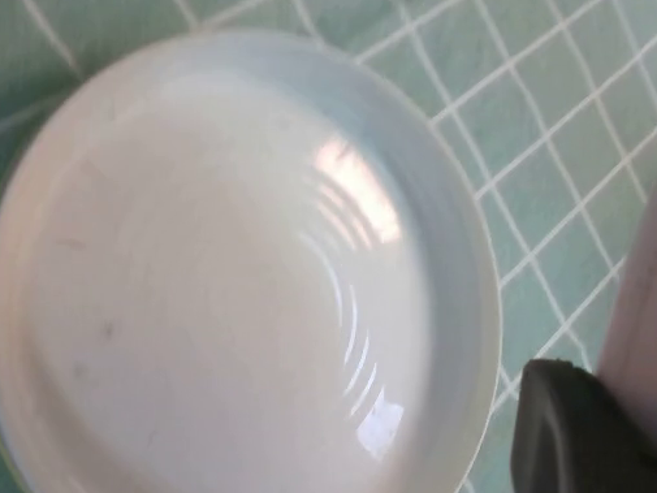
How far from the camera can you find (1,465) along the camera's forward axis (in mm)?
222

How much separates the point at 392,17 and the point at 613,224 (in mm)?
155

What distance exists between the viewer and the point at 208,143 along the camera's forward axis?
267mm

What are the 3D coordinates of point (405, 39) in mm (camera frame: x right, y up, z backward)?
(32, 87, -334)

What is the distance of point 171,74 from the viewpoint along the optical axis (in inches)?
9.88

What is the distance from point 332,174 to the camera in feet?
0.966

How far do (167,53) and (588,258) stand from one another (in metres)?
0.231

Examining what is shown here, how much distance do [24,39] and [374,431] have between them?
0.181 m

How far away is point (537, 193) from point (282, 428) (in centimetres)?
17.2

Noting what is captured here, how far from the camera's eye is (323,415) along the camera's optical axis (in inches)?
11.11

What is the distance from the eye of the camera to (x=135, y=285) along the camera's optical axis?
249 mm

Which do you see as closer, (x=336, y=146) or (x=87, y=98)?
(x=87, y=98)

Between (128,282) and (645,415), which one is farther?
(128,282)

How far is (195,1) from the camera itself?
0.280 m

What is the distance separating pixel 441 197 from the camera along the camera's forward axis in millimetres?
314

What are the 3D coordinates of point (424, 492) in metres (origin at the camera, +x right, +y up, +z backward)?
(0.035, -0.091, -0.293)

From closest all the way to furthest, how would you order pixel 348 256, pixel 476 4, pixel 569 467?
pixel 569 467, pixel 348 256, pixel 476 4

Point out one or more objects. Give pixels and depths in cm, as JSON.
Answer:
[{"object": "white plate", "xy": [236, 295], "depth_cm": 26.5}]
